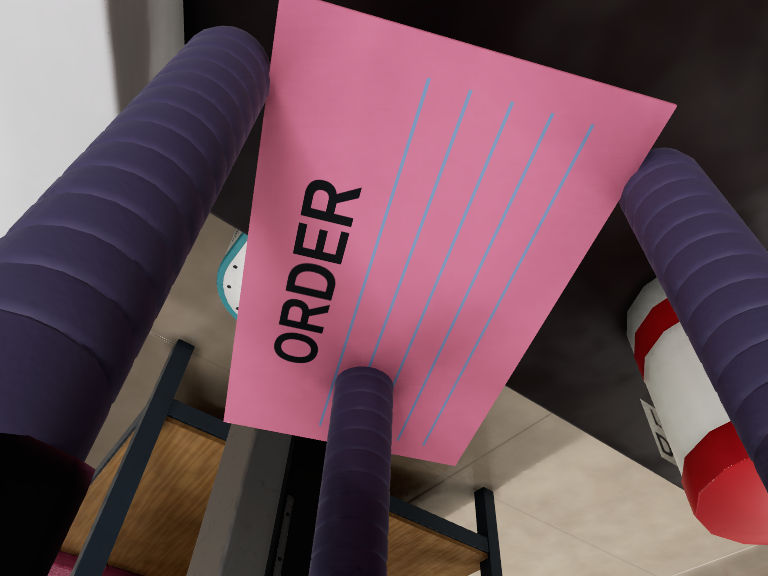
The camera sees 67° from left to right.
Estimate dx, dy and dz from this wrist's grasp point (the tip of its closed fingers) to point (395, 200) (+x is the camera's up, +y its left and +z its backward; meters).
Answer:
(0.002, 0.006, 0.015)

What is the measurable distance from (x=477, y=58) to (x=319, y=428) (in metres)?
0.119

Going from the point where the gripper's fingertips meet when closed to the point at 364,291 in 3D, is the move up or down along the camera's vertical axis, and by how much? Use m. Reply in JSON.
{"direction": "down", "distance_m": 0.018}

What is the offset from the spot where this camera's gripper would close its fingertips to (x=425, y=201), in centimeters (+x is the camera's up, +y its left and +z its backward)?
(0.2, -0.1, 1.5)

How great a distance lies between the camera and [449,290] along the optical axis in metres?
0.141

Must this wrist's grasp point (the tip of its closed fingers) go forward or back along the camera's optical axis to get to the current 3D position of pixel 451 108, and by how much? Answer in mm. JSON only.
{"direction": "back", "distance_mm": 29}

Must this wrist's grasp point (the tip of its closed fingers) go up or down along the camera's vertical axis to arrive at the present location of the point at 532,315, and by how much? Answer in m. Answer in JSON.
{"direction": "down", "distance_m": 0.024}

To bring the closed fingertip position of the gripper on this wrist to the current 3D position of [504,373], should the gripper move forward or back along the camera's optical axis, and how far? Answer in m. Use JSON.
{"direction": "forward", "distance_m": 0.019}

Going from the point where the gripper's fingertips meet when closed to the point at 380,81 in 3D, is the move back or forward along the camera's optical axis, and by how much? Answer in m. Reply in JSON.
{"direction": "back", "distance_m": 0.031}

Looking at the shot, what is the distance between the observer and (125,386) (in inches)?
69.14

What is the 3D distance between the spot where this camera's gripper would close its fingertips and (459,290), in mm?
21

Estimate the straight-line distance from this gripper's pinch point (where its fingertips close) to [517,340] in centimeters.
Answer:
4.3

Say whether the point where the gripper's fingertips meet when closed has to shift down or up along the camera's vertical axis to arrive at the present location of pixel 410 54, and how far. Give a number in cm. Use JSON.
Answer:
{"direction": "up", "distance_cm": 2.5}

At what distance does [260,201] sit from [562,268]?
7.1 cm

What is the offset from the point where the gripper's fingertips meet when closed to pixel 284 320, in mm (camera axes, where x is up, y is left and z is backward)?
(-26, 34, -10)

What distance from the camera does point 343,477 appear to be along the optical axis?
13.4 centimetres

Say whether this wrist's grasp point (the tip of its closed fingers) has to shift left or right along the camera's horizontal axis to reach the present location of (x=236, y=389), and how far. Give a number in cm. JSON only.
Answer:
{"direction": "left", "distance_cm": 5.1}

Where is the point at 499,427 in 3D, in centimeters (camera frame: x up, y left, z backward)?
(-43.8, -36.3, -180.5)

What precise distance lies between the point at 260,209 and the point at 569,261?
72 millimetres

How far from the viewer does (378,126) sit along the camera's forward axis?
11.4 centimetres
